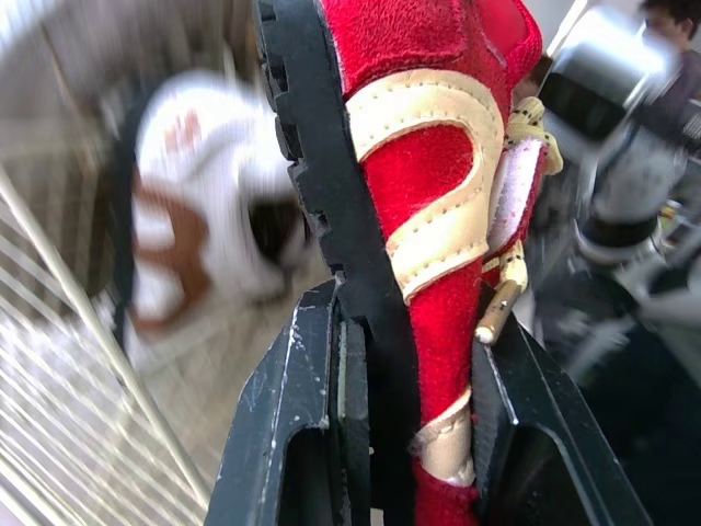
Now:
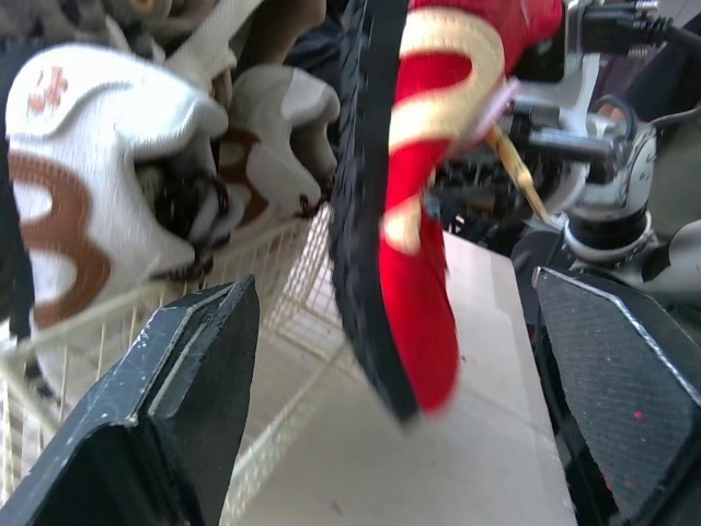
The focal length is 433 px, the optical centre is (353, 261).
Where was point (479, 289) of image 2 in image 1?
hidden
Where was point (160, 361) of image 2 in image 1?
on the gripper
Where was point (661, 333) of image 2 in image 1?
on the gripper
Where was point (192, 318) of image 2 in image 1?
on the gripper
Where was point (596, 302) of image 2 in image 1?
on the gripper
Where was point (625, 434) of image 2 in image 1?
on the gripper
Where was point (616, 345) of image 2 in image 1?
on the gripper
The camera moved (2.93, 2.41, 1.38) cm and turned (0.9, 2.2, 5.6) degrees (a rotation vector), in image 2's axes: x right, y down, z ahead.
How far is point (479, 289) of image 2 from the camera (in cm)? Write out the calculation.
Same point in image 1: hidden, so can't triangulate
Depth by eye: about 63.7 cm
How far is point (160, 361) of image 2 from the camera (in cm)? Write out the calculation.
Same point in image 1: it moves with the camera, so can't triangulate
Depth by eye: about 6.3 cm
